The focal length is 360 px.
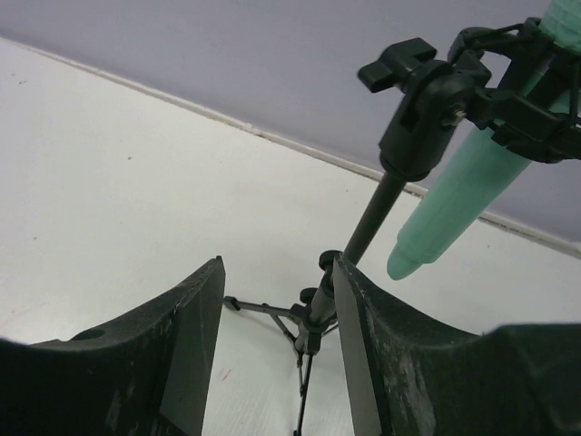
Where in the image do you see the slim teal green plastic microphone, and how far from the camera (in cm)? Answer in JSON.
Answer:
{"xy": [458, 195], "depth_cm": 19.7}

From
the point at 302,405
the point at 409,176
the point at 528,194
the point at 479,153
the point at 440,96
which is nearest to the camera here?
the point at 440,96

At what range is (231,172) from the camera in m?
0.49

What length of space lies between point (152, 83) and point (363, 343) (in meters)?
0.59

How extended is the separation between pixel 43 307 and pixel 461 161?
40.5 cm

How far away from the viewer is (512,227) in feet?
1.65

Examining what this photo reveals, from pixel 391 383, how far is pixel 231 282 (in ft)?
1.14

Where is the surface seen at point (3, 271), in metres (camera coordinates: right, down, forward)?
(-0.310, 0.055, 0.377)

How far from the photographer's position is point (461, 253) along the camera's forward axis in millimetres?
460

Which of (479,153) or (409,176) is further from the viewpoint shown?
(479,153)

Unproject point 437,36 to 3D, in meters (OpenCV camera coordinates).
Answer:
(0.151, -0.192, 0.371)

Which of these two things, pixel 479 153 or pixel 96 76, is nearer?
pixel 479 153

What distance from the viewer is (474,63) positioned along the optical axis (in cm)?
13.8

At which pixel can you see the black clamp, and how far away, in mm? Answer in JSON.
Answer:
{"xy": [436, 109], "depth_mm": 125}

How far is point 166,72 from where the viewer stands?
1.774 ft

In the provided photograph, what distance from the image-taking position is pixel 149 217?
17.15 inches

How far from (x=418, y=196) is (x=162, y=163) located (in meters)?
0.36

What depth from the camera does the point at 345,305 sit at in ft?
0.40

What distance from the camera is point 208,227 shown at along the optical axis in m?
0.44
